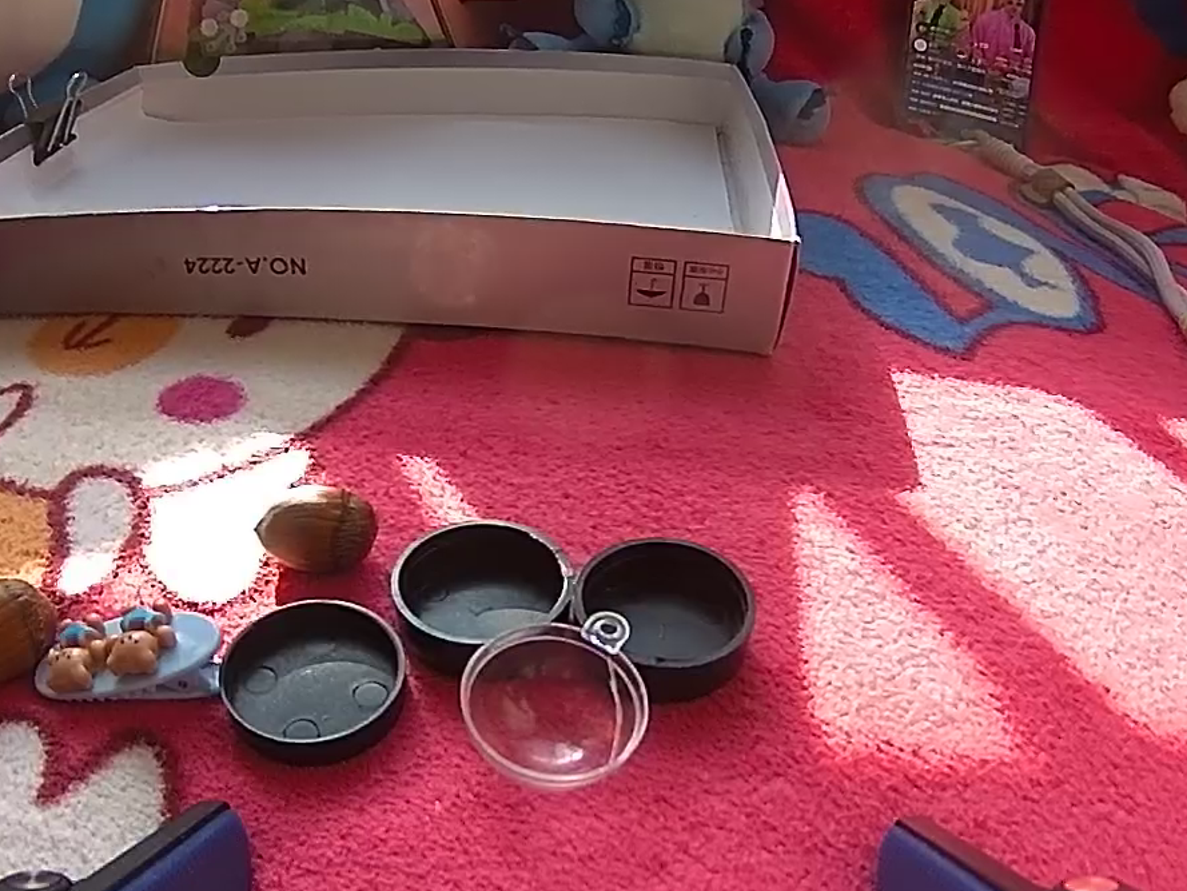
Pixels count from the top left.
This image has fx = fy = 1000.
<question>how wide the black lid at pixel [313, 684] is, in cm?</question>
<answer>3.3 cm.</answer>
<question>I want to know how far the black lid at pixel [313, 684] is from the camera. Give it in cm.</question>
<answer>17.4 cm.</answer>
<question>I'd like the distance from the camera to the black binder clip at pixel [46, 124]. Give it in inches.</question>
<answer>13.7 in.</answer>
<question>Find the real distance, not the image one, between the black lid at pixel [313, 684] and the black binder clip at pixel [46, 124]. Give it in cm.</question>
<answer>32.7 cm.</answer>
